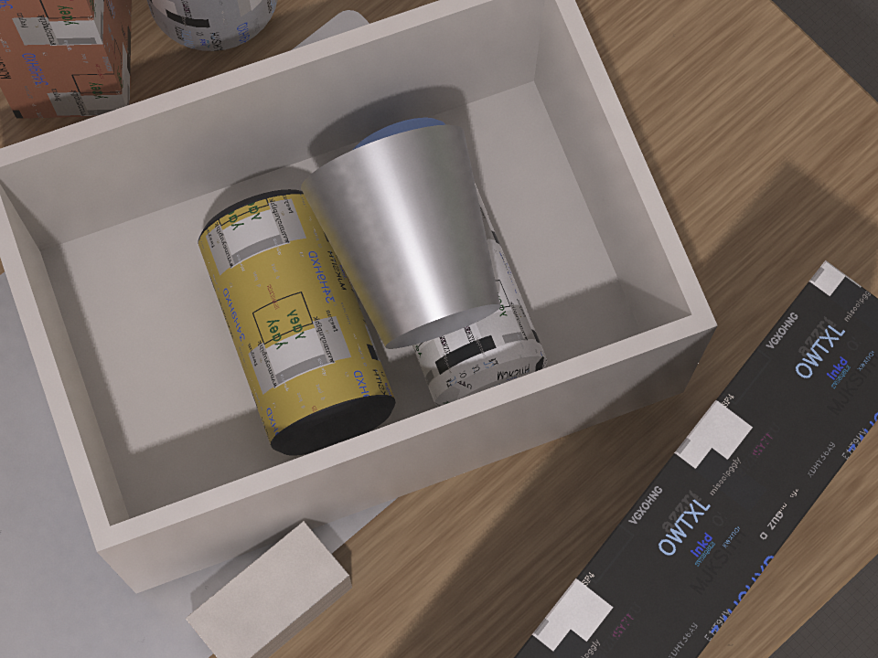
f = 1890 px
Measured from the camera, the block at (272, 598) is 36.0 in away.
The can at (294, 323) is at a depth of 36.4 in.
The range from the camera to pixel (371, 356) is 36.9 in.
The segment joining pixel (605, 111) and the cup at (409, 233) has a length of 4.5 in.
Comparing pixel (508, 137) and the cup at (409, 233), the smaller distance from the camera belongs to the cup at (409, 233).
